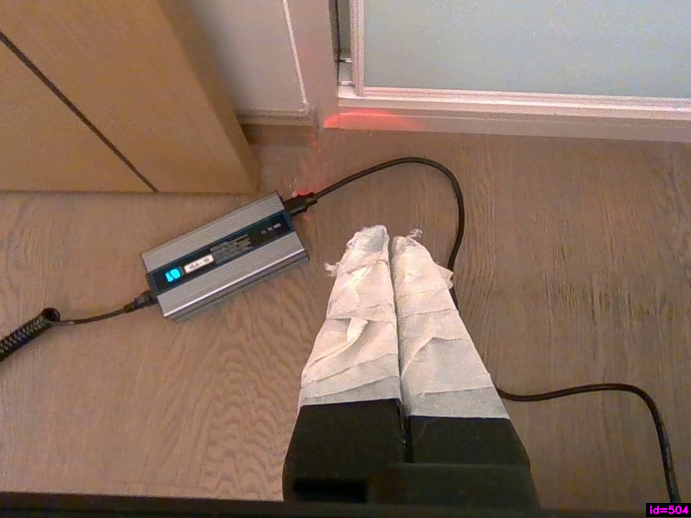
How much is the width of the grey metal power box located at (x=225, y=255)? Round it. Best guess: 11 cm.
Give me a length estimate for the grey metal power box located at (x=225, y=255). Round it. close to 23 cm
